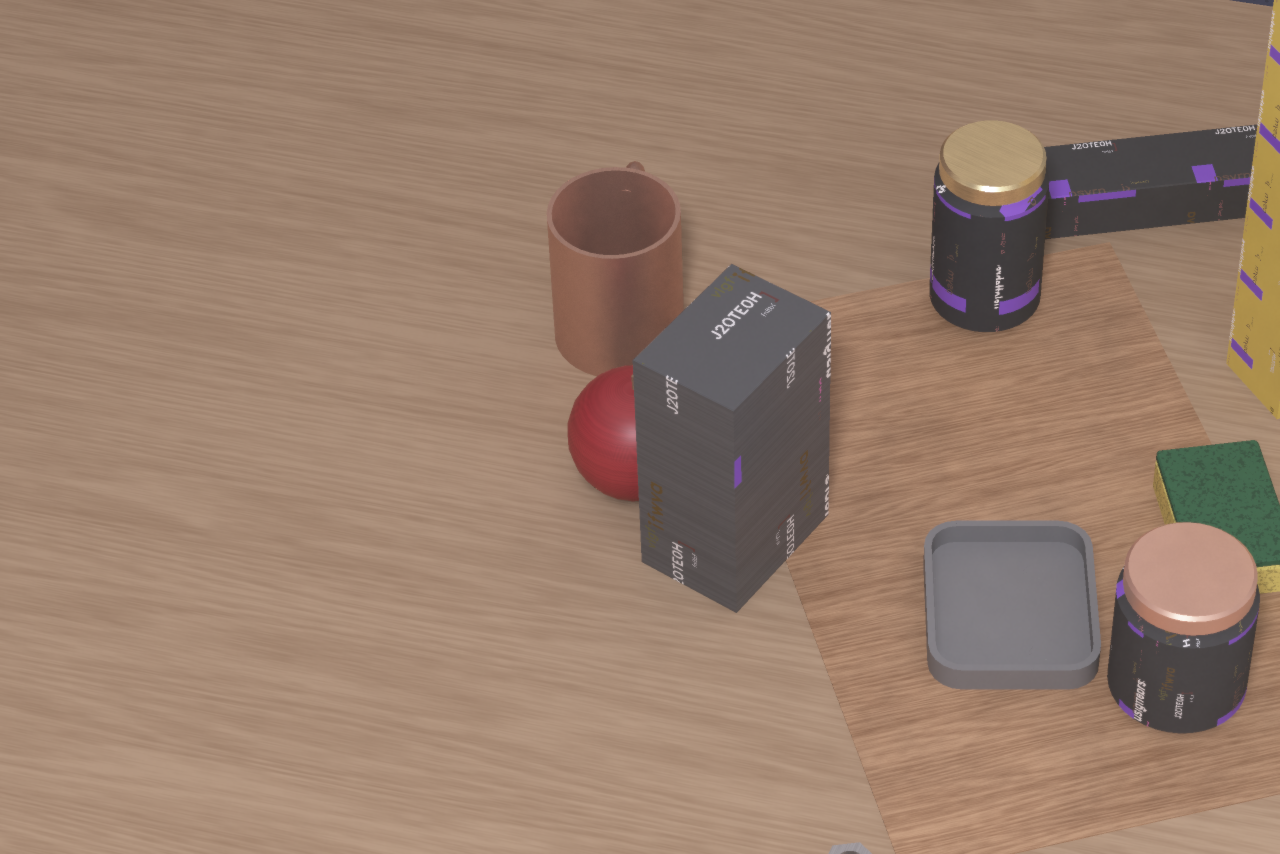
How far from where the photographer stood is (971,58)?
2279 millimetres

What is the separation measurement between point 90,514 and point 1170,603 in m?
0.63

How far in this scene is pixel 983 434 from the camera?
204.4 cm

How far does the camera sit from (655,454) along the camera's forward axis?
1.91 meters

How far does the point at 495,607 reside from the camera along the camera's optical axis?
196.4 cm

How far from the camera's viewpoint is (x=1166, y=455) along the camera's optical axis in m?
1.99

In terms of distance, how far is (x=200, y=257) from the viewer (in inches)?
85.43

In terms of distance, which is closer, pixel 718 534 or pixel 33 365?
pixel 718 534

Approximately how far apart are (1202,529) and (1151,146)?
0.38 metres

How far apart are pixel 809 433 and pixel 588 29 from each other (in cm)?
48.4

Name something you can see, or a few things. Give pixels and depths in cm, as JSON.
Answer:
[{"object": "mug", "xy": [607, 286], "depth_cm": 203.0}]

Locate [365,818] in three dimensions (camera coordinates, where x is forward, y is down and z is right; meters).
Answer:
(1.864, 0.210, -0.148)

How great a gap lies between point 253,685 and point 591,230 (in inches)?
14.27

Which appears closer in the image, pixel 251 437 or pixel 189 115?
pixel 251 437

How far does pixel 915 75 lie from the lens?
2269mm

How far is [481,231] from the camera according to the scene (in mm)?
2179

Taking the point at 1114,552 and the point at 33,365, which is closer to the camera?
the point at 1114,552

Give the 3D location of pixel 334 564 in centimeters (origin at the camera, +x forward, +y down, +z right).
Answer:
(199.0, 7.9, -17.5)
